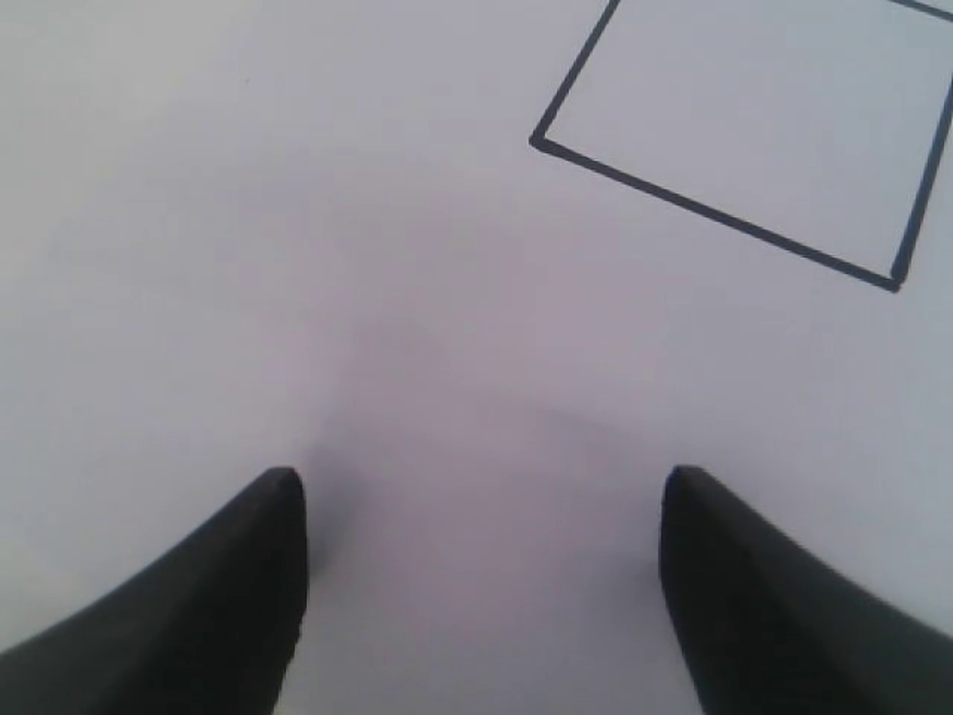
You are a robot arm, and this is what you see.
* **left/right shift for the square:** 0.07 meters right
* **camera range to the square:** 0.17 meters
